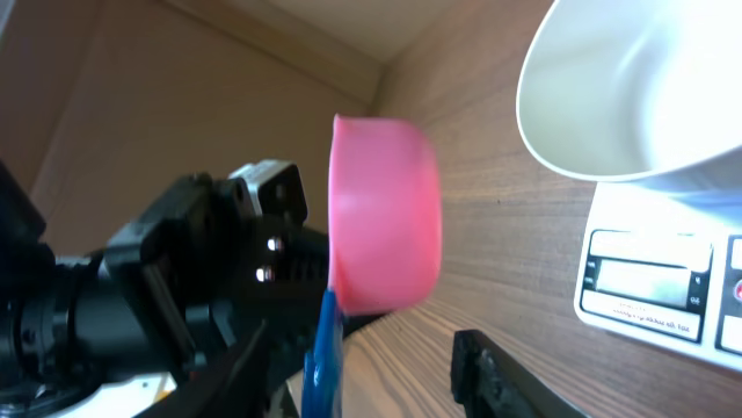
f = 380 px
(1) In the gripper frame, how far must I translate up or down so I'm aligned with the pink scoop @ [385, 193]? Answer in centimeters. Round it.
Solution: It's 3 cm up in the gripper's frame.
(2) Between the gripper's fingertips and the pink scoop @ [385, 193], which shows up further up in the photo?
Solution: The pink scoop @ [385, 193] is further up in the photo.
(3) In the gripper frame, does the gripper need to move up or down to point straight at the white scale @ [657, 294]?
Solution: It's down in the gripper's frame.
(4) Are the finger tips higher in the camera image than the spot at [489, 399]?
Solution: Yes.
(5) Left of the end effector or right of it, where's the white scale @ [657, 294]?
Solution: Right!
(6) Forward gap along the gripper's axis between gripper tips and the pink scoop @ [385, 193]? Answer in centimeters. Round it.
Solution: Around 3 cm to go.
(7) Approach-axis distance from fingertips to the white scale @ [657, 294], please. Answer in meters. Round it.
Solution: Estimated 0.10 m.
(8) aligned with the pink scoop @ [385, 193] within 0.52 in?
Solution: No
